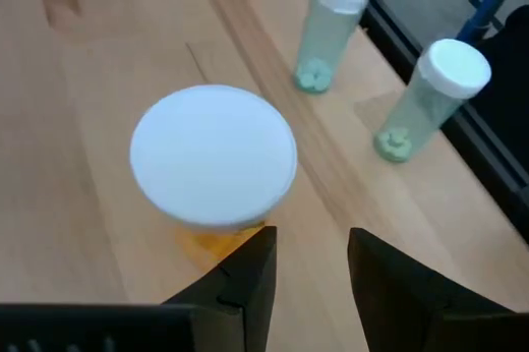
(1) Name the side of the bottle seen at (x=451, y=75) where the white cap seen at (x=214, y=152) is, left or right.
Solution: Left
(2) If someone viewed this photo upside down, would the bottle seen at (x=451, y=75) look lower than the white cap seen at (x=214, y=152) to them?
Solution: Yes
(3) To wedge a folded napkin into the gap between the bottle seen at (x=451, y=75) and the white cap seen at (x=214, y=152), which side of the white cap seen at (x=214, y=152) should it go against, from the camera's view: left or right?
Solution: Right
